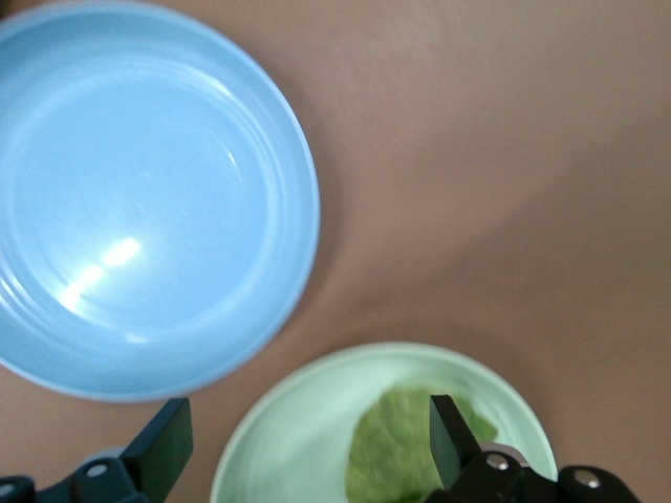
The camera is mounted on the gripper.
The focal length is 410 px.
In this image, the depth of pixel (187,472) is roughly 24.4 cm.
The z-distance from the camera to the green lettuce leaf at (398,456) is 23.2 cm.
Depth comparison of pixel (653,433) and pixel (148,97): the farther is pixel (653,433).
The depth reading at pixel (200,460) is 24.4 cm.
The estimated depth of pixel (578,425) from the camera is 26.0 cm.
